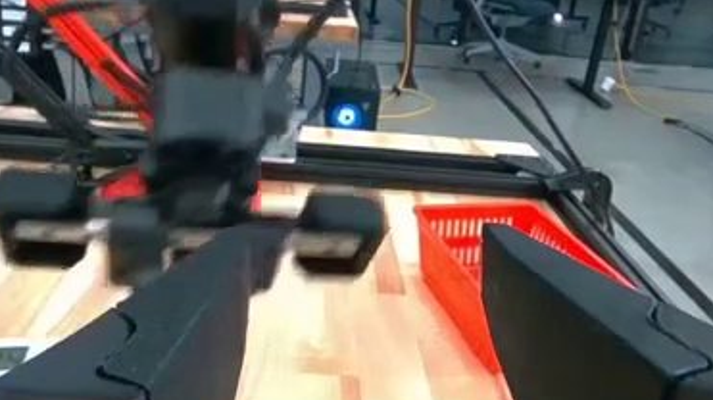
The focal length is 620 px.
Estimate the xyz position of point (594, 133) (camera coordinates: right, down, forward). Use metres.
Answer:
(1.418, -0.402, 3.821)

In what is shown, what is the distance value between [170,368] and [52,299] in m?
0.431

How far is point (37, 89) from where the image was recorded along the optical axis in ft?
1.996

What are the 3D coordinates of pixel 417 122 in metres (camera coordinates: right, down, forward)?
(0.322, -0.419, 3.360)

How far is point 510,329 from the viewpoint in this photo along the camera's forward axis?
0.096 m

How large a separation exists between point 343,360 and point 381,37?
4399 mm

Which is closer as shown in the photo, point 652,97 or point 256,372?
point 256,372

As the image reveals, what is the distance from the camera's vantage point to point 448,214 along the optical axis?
524 mm

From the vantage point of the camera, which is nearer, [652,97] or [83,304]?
[83,304]

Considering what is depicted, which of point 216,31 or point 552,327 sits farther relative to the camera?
point 216,31

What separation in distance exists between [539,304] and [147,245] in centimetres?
23.0

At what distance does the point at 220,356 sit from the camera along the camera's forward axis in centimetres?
8.5

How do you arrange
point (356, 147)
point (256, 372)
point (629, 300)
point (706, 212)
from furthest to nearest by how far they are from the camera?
1. point (706, 212)
2. point (356, 147)
3. point (256, 372)
4. point (629, 300)

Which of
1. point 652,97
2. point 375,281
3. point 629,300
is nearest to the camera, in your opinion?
point 629,300

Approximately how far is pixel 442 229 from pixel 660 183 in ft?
9.961

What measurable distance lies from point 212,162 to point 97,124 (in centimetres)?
45.2

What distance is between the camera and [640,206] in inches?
114.12

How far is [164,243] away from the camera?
285mm

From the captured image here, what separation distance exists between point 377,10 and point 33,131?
4119 mm

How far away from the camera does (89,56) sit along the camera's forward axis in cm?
53.8

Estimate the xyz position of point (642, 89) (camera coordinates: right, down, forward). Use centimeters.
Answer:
(212.2, -82.8, 473.9)

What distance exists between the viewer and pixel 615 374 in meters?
0.071

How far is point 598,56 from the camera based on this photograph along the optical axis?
177.04 inches
